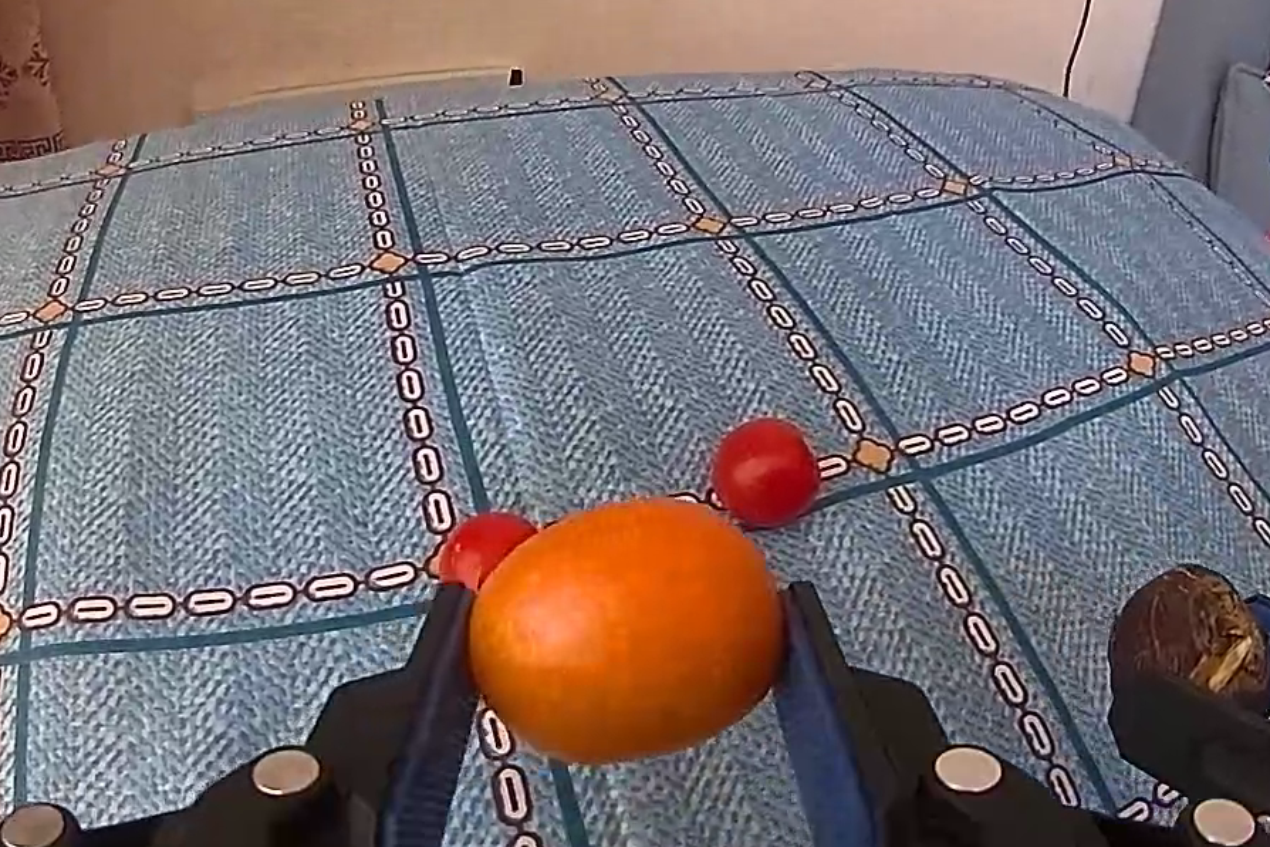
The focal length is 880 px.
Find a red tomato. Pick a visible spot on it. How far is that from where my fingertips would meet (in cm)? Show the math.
Where the fingertips would meet: at (618, 617), depth ≈ 13.1 cm
Red tomato: at (767, 473), depth ≈ 22.4 cm
Forward = object depth - fingertip depth = 22.4 - 13.1 = 9.3 cm
Right of the fingertips ≈ 3.8 cm
Down from the fingertips ≈ -1.3 cm
Distance = sqrt(forward^2 + right^2 + down^2) = sqrt(9.3^2 + 3.8^2 + (-1.3)^2) = 10.1 cm
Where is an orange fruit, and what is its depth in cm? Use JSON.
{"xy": [625, 634], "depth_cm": 10.0}
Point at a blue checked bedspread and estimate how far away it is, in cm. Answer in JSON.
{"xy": [41, 479], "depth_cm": 21.2}
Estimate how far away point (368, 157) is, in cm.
37.0
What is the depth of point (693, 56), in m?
1.118
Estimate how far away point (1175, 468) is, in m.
0.254
